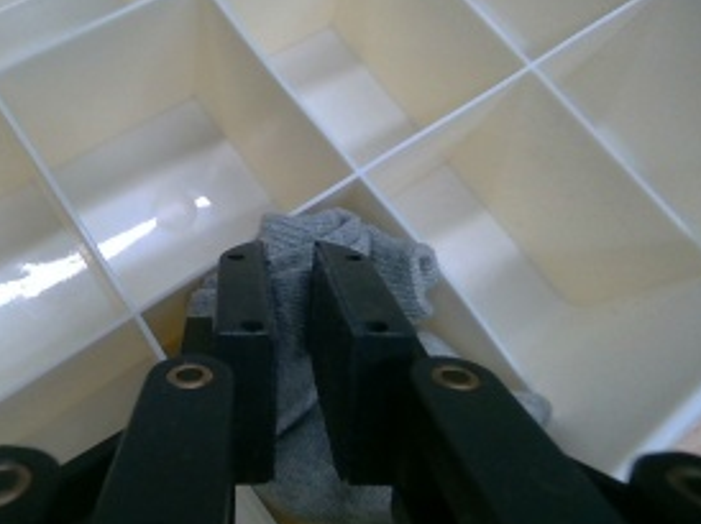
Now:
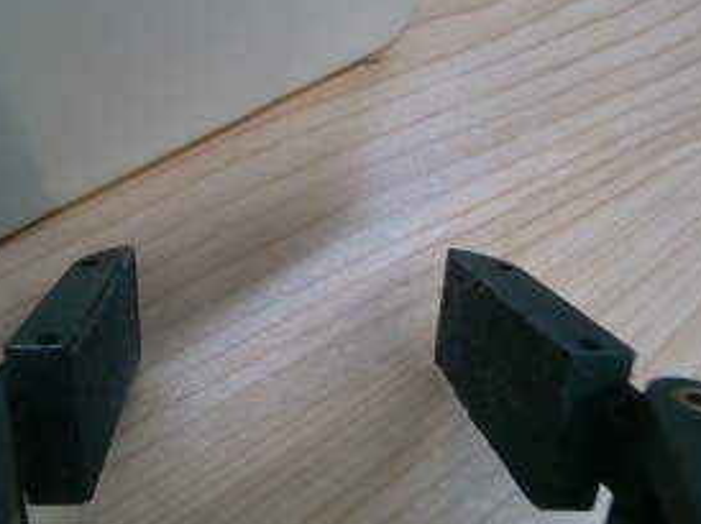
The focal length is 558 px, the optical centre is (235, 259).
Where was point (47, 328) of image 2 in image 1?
on the gripper
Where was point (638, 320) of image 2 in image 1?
out of view
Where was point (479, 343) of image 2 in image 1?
on the gripper
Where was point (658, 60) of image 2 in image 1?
out of view
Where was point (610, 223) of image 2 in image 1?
out of view
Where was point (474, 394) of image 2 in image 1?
on the gripper
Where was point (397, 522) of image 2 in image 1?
out of view
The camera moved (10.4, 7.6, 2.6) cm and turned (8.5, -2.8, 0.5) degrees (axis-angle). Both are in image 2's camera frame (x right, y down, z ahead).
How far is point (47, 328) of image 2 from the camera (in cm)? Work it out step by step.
In image 1: it moves with the camera, so can't triangulate
Estimated depth ≈ 6.9 cm
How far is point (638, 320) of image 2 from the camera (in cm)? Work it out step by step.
In image 1: out of view, so can't triangulate
Estimated depth ≈ 11.6 cm
